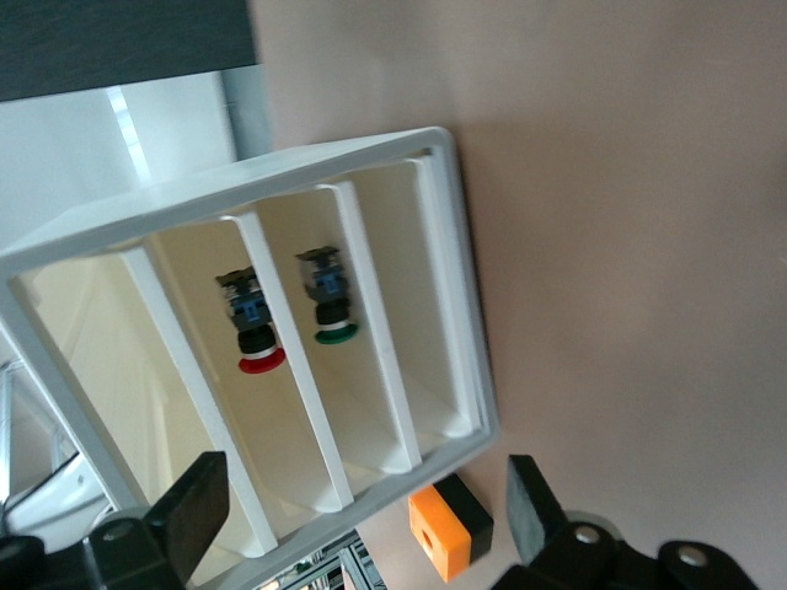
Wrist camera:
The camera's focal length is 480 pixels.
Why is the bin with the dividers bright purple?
It isn't purple; it's white.

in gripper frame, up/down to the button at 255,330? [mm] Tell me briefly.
Go 21 millimetres up.

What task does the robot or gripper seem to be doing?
It seems to be picking up or sorting push-button parts in a divided bin.

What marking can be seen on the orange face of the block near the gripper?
There is a small round hole or dot on the orange face.

